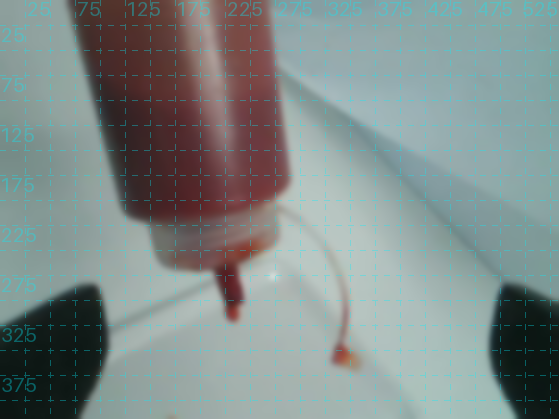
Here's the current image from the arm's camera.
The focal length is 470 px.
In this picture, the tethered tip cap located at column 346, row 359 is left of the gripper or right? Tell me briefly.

Looks like right.

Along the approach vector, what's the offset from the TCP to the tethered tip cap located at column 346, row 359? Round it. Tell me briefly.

About 9 inches along the axis.

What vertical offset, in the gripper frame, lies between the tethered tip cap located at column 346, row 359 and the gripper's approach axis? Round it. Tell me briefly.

7 inches down in the tool frame.

